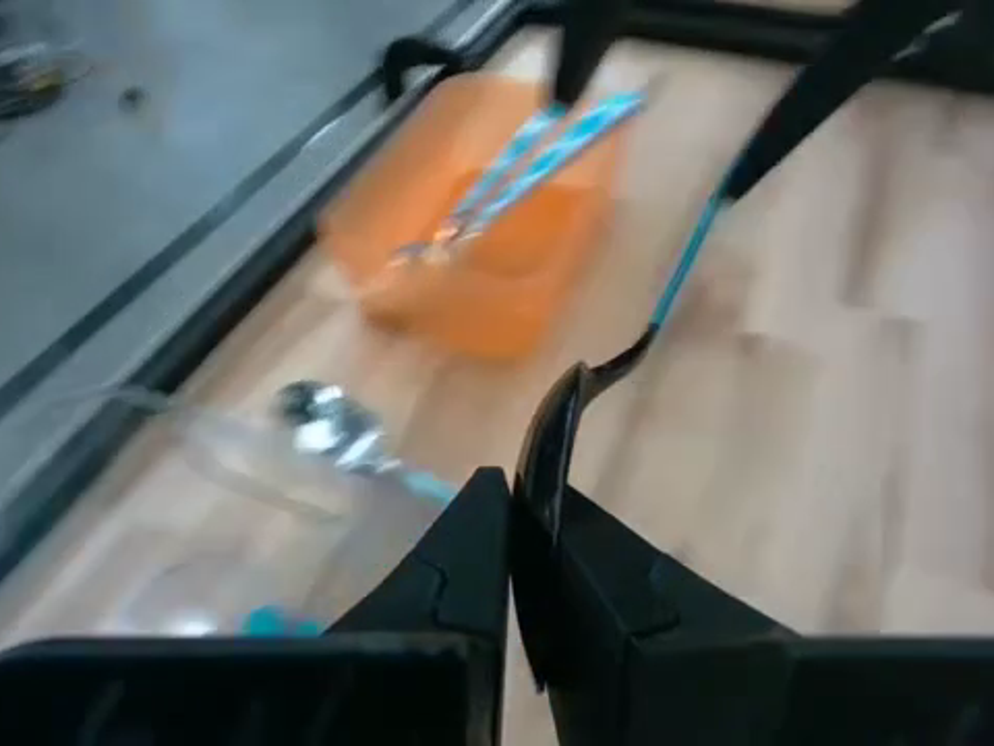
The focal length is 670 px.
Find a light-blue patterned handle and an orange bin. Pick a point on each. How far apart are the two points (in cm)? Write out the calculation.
Light-blue patterned handle: at (622, 104), depth ≈ 40.3 cm
Orange bin: at (479, 301), depth ≈ 34.5 cm
Difference in the image plane ≈ 15.3 cm
Depth difference = 40.3 - 34.5 = 5.8 cm
Total distance = √(difference in the image plane² + depth difference²) = √(15.3² + 5.8²) = 16.4 cm
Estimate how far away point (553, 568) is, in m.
0.08
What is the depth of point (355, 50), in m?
2.53
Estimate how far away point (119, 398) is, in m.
0.35
